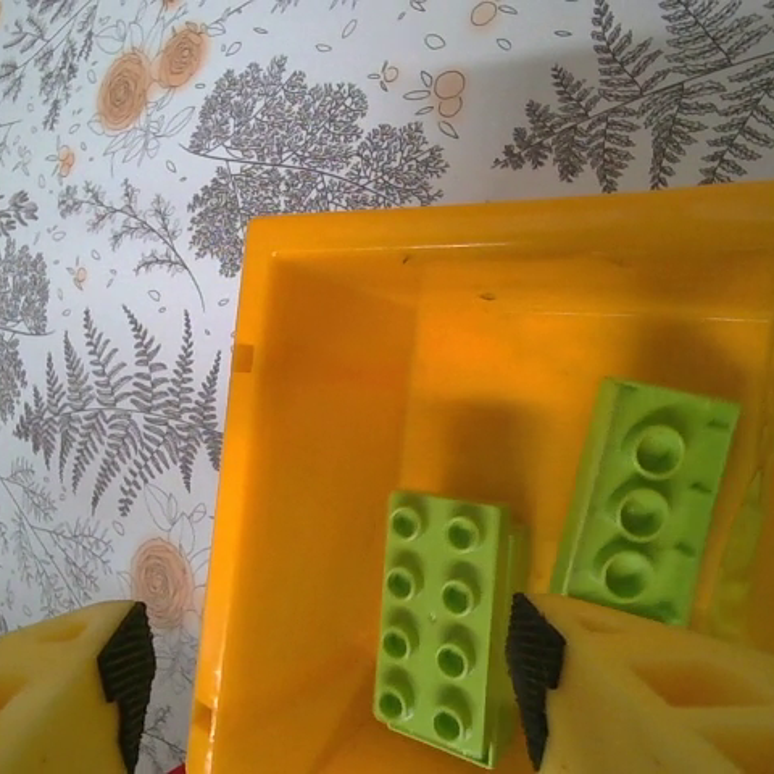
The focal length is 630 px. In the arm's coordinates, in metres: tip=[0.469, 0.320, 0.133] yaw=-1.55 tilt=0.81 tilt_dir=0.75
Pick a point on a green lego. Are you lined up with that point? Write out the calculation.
Green lego: at (637, 523)
Spot straight below the gripper: (514, 557)
Error right in the image ~ 0.028 m
Error up in the image ~ 0.008 m
Image right, in the arm's axes = (cos(yaw), sin(yaw)) = (cos(-1.55), sin(-1.55)) = (0.021, -1.000)
Image up, in the arm's axes = (-sin(yaw), cos(yaw)) = (1.000, 0.021)
Move = error right * image right + error up * image up = 0.028 * (0.021, -1.000) + 0.008 * (1.000, 0.021) = (0.009, -0.028) m
Target = tip + move = (0.469, 0.320) + (0.009, -0.028) = (0.478, 0.292) m
Length of the move = sqrt(0.009**2 + (-0.028)**2) = 0.029 m
Lined up (within 0.02 m)? 0.029 >= 0.02, so no
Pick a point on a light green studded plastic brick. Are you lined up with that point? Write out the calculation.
Light green studded plastic brick: at (455, 555)
Spot straight below the gripper: (514, 557)
Error right in the image ~ -0.014 m
Error up in the image ~ 0.000 m
Image right, in the arm's axes = (cos(yaw), sin(yaw)) = (cos(-1.55), sin(-1.55)) = (0.021, -1.000)
Image up, in the arm's axes = (-sin(yaw), cos(yaw)) = (1.000, 0.021)
Move = error right * image right + error up * image up = -0.014 * (0.021, -1.000) + 0.000 * (1.000, 0.021) = (0.000, 0.014) m
Target = tip + move = (0.469, 0.320) + (0.000, 0.014) = (0.469, 0.334) m
Length of the move = sqrt(0.000**2 + 0.014**2) = 0.014 m
Lined up (within 0.02 m)? 0.014 < 0.02, so yes
